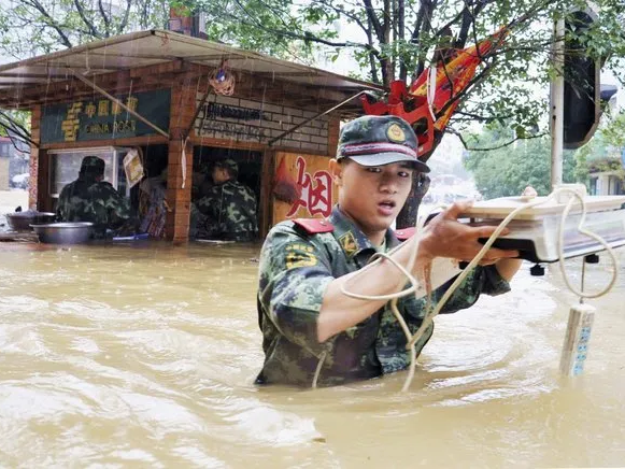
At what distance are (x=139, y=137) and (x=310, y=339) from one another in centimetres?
1007

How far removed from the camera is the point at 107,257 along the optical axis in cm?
867

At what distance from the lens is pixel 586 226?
2116 millimetres

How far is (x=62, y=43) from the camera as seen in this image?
14.7m

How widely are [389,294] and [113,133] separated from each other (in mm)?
11041

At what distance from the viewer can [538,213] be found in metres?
1.91

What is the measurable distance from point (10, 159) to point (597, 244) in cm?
5156

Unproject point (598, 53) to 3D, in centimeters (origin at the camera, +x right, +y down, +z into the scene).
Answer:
(304, -193, 712)

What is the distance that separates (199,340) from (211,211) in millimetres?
7702

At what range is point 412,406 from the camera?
8.57ft

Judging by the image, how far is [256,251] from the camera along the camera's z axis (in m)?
10.3

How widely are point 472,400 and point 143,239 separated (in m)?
9.44

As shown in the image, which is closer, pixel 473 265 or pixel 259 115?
pixel 473 265

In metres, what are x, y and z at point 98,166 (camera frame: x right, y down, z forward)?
(-3.53, -1.13, 10.91)

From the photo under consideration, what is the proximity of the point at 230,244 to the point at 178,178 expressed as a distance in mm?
1433

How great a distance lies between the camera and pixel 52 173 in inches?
568

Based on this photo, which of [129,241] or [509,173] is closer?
[129,241]

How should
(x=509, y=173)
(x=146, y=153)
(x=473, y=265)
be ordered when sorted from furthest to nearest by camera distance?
1. (x=509, y=173)
2. (x=146, y=153)
3. (x=473, y=265)

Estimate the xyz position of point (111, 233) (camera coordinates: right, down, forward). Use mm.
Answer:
(-3524, -10, 11593)

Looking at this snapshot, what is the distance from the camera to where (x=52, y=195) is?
14.3 meters

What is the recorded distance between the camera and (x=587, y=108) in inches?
242

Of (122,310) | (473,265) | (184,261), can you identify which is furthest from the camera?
(184,261)

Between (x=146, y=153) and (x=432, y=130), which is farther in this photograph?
(x=146, y=153)
